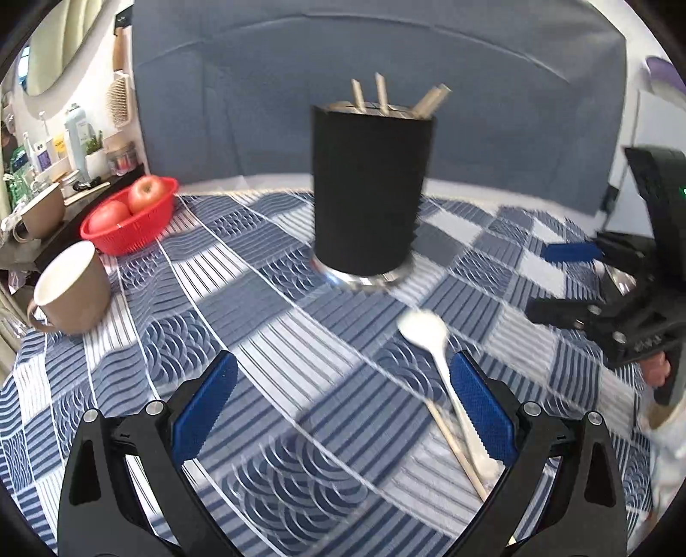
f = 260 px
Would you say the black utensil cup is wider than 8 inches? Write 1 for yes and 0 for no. 0
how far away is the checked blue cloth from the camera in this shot 8.0 inches
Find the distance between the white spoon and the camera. 7.6 inches
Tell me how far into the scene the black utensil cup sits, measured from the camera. 7.7 inches
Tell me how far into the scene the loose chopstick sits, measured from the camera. 5.5 inches
